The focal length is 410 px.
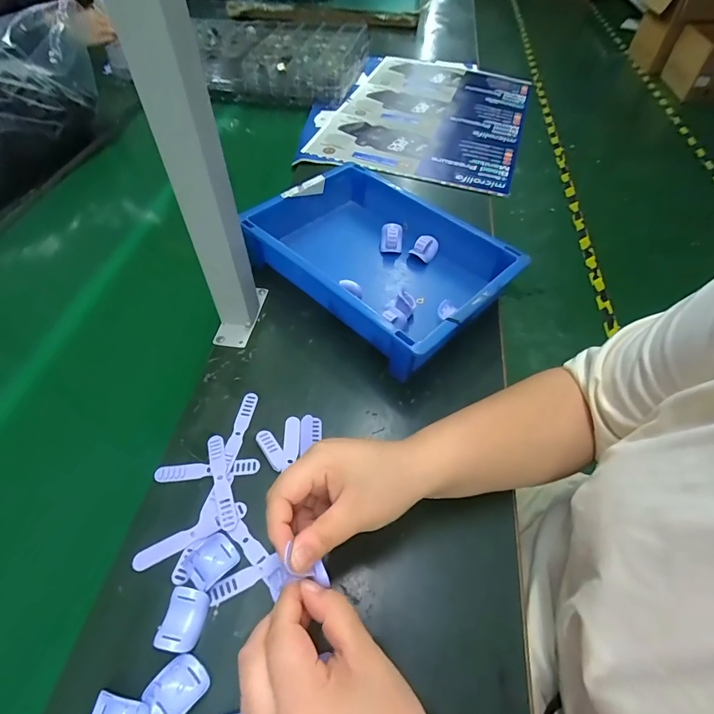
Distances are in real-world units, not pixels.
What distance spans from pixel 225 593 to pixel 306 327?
11.16 inches

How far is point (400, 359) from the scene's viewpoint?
0.438m

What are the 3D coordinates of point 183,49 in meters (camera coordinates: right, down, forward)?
(-0.121, -0.215, 0.284)

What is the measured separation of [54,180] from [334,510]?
0.805 meters

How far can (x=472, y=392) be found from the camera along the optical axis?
1.513ft

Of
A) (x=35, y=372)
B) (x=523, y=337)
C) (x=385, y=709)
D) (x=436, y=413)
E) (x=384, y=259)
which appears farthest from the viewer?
(x=523, y=337)

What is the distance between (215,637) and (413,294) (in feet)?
1.304

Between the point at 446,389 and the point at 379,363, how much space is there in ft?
0.264

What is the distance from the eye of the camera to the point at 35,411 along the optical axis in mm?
759

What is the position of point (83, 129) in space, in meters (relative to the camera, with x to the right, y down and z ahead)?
(-0.519, -0.432, 0.774)

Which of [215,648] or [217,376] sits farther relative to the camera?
[217,376]

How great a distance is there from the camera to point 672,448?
24.2 cm

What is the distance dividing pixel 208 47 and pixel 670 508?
1249mm

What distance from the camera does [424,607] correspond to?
34.7 centimetres

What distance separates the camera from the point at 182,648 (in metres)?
0.288

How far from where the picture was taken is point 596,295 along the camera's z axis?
169.7cm

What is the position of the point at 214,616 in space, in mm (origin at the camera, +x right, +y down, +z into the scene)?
(-109, 200, 313)

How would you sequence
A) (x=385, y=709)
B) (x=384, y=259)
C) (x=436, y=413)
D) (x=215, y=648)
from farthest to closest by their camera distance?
(x=384, y=259)
(x=436, y=413)
(x=215, y=648)
(x=385, y=709)

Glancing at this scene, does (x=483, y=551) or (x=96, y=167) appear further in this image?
(x=96, y=167)

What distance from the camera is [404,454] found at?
0.293 m

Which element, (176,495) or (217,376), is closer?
(176,495)

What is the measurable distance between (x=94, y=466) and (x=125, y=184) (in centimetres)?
59.9

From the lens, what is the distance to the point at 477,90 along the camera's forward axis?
972 mm
